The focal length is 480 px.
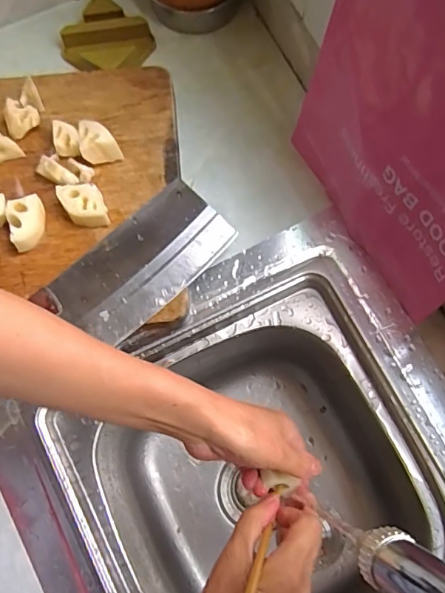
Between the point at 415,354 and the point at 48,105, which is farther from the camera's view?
the point at 48,105

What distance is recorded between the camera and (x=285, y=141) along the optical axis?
0.61 metres

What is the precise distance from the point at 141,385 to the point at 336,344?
0.27 meters

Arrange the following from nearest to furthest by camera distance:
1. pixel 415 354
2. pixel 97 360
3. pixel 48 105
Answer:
pixel 97 360, pixel 415 354, pixel 48 105

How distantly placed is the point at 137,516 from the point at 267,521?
0.25m

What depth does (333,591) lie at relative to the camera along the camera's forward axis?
0.54 meters

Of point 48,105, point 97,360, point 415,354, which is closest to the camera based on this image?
point 97,360

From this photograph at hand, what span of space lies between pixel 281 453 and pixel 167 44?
53.7 centimetres

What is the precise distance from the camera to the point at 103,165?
1.837 feet

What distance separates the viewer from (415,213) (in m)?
0.45

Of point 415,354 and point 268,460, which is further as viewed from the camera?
point 415,354

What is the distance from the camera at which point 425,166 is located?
0.42 metres

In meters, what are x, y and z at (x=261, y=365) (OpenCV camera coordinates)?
(0.057, 0.102, 0.645)

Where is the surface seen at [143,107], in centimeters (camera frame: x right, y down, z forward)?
(-8.4, -20.3, 58.8)

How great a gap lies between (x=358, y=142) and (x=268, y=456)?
317mm

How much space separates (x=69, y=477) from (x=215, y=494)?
0.685ft

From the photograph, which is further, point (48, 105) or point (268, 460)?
point (48, 105)

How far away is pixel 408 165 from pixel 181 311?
25.5 cm

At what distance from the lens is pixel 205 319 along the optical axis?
52.9 centimetres

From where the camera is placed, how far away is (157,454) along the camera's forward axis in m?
0.64

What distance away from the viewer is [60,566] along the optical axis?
451 mm

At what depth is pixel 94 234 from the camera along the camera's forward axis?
538 millimetres

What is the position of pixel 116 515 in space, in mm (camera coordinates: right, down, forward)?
(-109, 236, 490)
